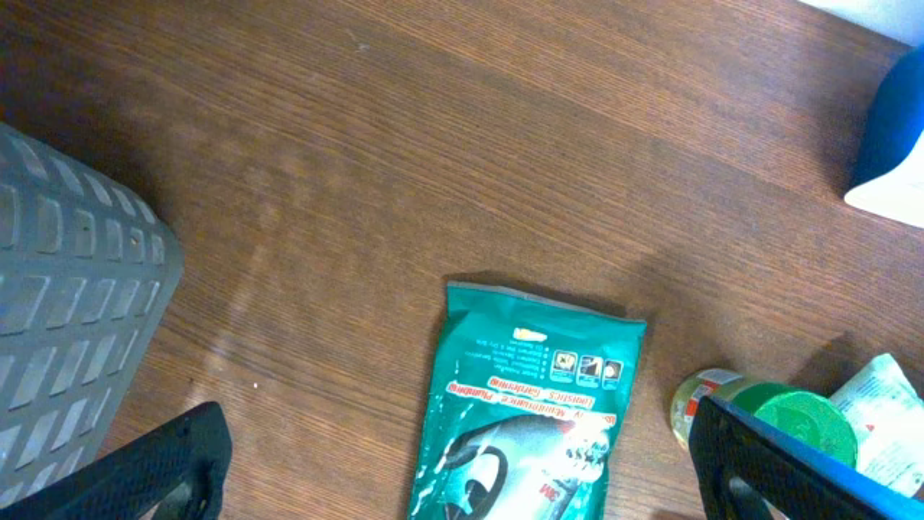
**Question:** How far are the gripper fingertips from the green-lidded jar (inches)? Digits only.
**Answer:** 9.7

**Question:** Robot, is the white packet at 881,405 under 7 in from your finger tips? Write 1 for yes and 0 for no.
**Answer:** 0

**Question:** if the hand moves 3 in straight ahead, does it still fall short of the green packet at 537,356
Write 1 for yes and 0 for no.
**Answer:** 1

